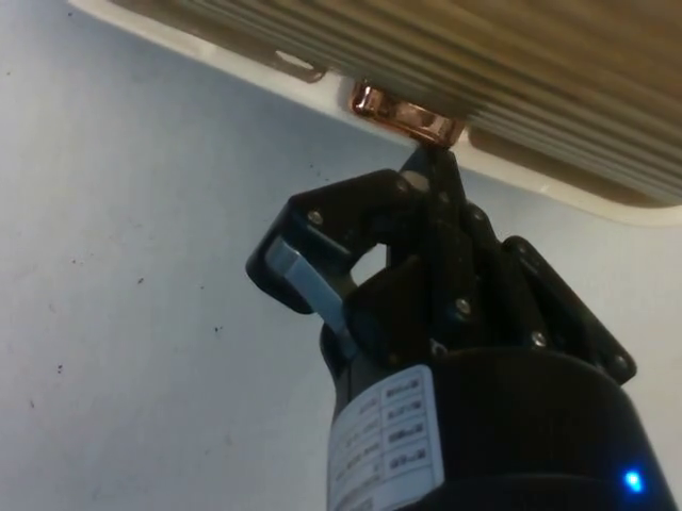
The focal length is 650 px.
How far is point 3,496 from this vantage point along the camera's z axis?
0.444 metres

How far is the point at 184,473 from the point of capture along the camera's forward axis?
0.459 meters

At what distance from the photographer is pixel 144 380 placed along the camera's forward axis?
0.427 m

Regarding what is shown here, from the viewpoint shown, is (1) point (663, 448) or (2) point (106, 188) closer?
(2) point (106, 188)

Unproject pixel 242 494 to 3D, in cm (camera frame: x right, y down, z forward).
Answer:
(-7.3, 16.6, 47.4)

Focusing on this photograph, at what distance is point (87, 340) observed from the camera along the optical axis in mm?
410

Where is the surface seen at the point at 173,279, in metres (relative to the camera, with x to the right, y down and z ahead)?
(-0.105, 0.008, 0.403)

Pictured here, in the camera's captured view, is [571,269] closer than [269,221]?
No

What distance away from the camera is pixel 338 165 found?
39.0cm

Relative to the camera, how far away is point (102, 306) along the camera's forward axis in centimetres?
40.2

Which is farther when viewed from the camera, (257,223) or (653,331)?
(653,331)

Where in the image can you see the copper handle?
(405, 116)

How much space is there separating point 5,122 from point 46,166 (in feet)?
0.098

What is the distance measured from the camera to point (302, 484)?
18.87 inches

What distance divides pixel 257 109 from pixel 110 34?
8.5 centimetres

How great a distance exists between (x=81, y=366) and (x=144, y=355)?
3.9cm

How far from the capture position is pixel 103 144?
0.366 m

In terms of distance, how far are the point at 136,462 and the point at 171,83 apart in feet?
0.844
